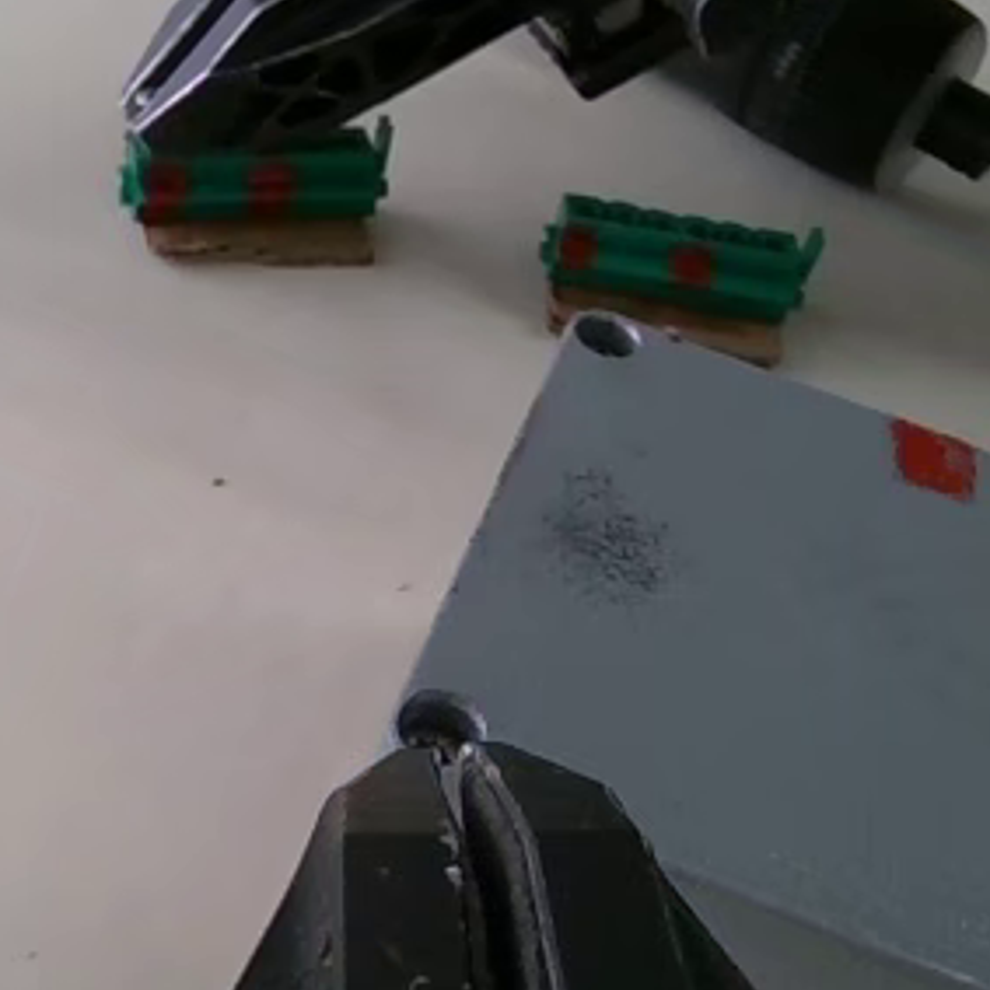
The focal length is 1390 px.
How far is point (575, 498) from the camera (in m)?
0.145
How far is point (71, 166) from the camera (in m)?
0.262
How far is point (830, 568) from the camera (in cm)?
14.4
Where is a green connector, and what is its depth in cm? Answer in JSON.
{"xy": [704, 267], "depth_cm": 24.8}
